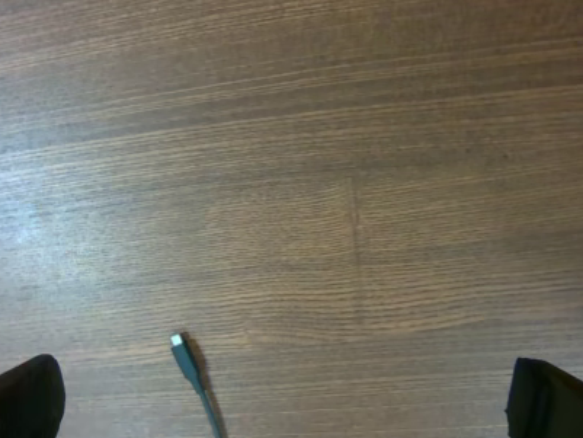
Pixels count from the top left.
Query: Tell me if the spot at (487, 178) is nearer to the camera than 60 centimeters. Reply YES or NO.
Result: YES
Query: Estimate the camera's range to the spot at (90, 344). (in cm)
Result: It's 31.9 centimeters away.
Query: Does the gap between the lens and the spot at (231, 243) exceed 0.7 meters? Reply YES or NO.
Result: NO
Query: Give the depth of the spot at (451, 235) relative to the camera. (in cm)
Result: Depth: 29.3 centimeters.
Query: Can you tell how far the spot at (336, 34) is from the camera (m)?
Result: Somewhere near 0.295 meters.
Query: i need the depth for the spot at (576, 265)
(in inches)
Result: Close to 11.3 inches.
